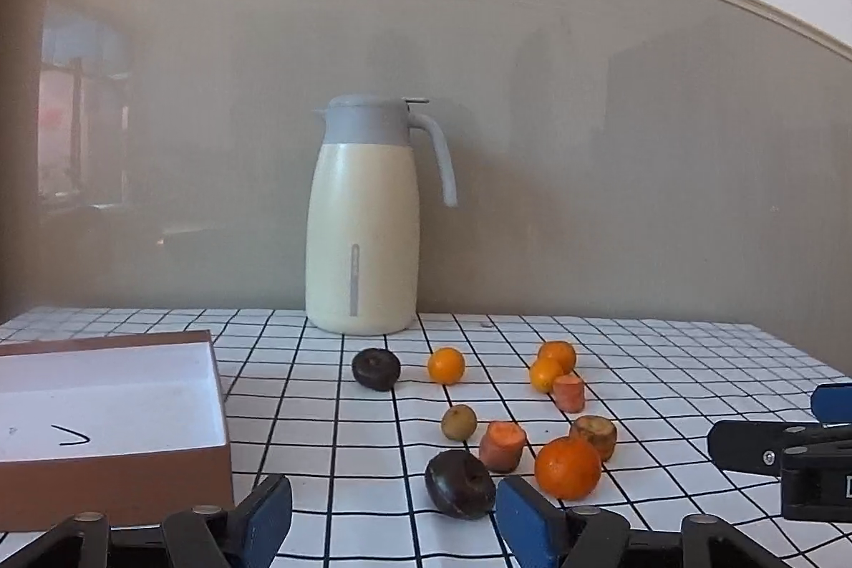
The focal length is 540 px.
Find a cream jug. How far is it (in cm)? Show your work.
Pixel: (363, 219)
Endpoints: (373, 335), (391, 98)
Span in the image = √((391 − 373)² + (335 − 98)²) = 238 px
Physical span ≈ 26.7 cm
Depth = focal length × physical span ÷ span in the image = 540 × 26.7 ÷ 238 = 60.6 cm
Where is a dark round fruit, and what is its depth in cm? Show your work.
Pixel: (458, 483)
Endpoints: (460, 450), (460, 518)
Span in the image = 518 − 450 = 68 px
Physical span ≈ 4.0 cm
Depth = focal length × physical span ÷ span in the image = 540 × 4.0 ÷ 68 = 31.8 cm
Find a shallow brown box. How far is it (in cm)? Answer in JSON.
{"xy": [36, 477], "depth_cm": 23.4}
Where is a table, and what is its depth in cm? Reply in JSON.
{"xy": [716, 355], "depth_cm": 59.9}
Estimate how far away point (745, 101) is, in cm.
65.6
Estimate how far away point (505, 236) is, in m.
0.711
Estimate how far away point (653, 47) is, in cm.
63.0
